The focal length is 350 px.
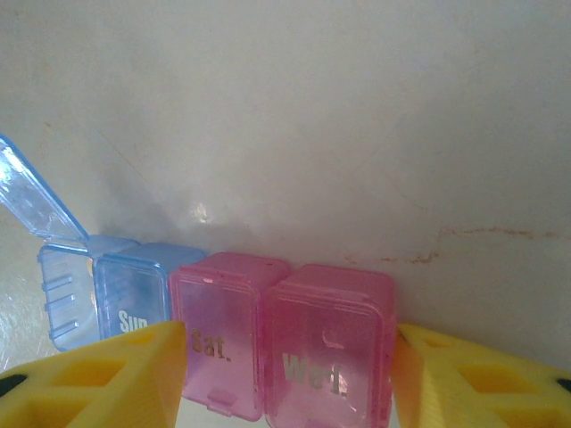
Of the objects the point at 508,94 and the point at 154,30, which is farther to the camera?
the point at 154,30

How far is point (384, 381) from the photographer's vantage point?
0.074m

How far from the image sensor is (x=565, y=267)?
0.242 feet

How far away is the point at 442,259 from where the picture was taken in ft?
0.274

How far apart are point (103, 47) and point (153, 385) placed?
0.105 m

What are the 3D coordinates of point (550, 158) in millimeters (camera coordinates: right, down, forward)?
(55, -11, 71)

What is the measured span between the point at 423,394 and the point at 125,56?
125 mm

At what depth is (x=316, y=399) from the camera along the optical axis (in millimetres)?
79

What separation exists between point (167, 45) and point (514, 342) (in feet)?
0.401

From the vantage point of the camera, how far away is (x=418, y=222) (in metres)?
0.084

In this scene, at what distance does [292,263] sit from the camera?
100 mm

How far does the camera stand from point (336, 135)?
0.291 ft

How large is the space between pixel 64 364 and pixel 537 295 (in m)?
0.101

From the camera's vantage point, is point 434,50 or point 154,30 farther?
point 154,30

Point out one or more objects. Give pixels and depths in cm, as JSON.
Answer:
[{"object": "strip", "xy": [241, 343], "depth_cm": 8.4}]

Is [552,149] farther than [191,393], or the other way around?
[191,393]

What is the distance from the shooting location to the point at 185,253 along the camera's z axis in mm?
108

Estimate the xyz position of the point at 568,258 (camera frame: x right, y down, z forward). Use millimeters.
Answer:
(60, 9, 73)
